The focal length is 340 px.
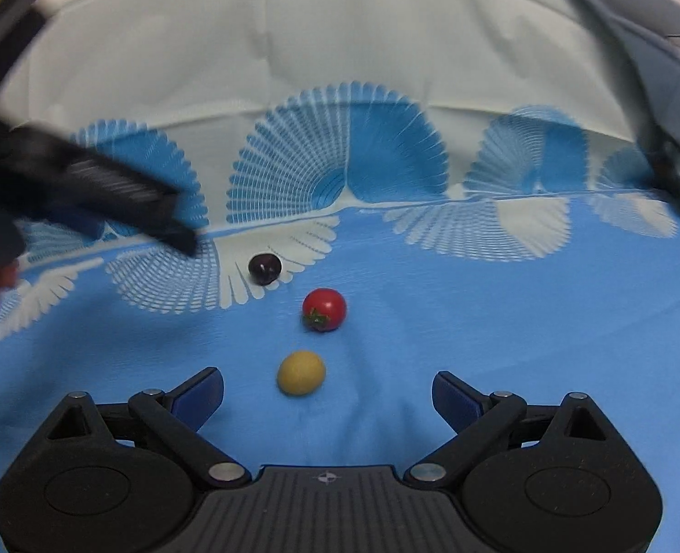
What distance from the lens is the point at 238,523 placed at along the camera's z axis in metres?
0.04

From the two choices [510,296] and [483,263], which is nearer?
[510,296]

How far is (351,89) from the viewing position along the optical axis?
0.35m

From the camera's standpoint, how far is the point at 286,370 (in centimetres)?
19.8

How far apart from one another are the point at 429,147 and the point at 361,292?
0.22 metres

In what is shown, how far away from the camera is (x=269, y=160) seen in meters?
0.37

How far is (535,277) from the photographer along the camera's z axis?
0.920ft

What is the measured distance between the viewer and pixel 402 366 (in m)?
0.21

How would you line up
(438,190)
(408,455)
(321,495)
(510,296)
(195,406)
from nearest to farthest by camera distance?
1. (321,495)
2. (195,406)
3. (408,455)
4. (510,296)
5. (438,190)

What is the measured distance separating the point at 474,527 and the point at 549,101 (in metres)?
0.55

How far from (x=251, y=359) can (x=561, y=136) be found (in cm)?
52.6

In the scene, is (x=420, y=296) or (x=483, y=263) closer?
(x=420, y=296)

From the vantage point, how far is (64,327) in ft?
0.84

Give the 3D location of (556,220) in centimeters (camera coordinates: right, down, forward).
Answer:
(27.0, -7.2, 36.2)

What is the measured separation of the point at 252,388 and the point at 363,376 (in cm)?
7.1

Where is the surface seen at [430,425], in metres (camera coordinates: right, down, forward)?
(0.051, 0.083, 0.174)

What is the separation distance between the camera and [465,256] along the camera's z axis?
31.2 centimetres

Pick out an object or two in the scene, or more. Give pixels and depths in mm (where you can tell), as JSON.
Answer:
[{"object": "red cherry tomato", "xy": [325, 309], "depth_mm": 237}, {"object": "crumpled grey-blue quilt", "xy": [661, 78]}, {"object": "pale green padded backrest", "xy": [332, 55], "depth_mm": 334}, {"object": "blue patterned bedsheet", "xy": [515, 329], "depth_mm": 231}]
